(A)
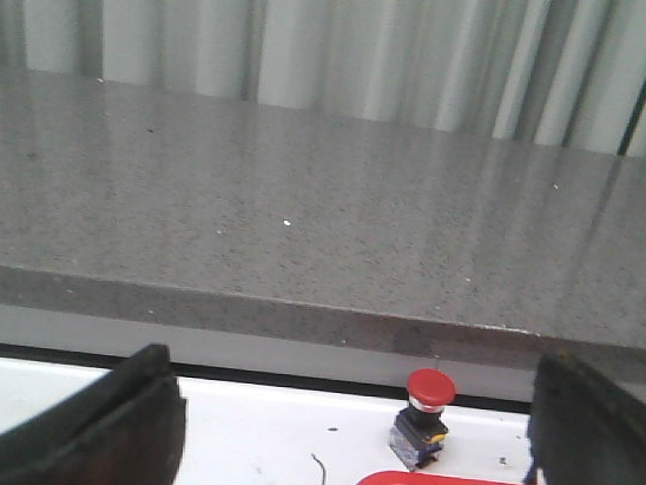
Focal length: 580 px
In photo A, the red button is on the right.
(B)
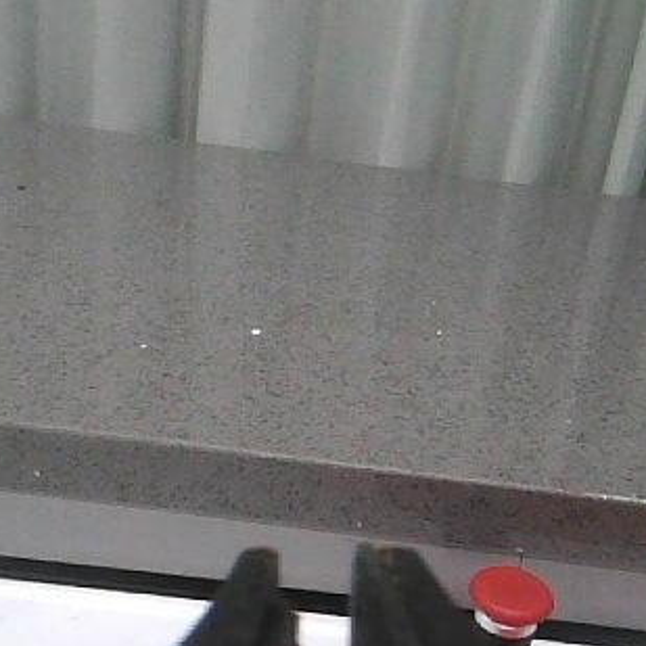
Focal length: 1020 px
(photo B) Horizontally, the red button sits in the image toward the right.
